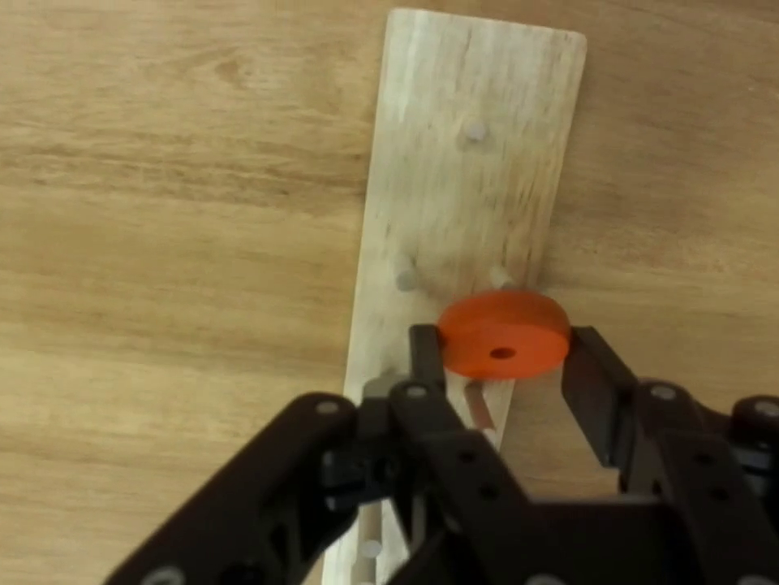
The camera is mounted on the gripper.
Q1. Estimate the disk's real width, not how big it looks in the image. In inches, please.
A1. 1.3 inches.

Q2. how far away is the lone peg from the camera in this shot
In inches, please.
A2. 6.9 inches.

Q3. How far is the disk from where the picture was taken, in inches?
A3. 6.1 inches.

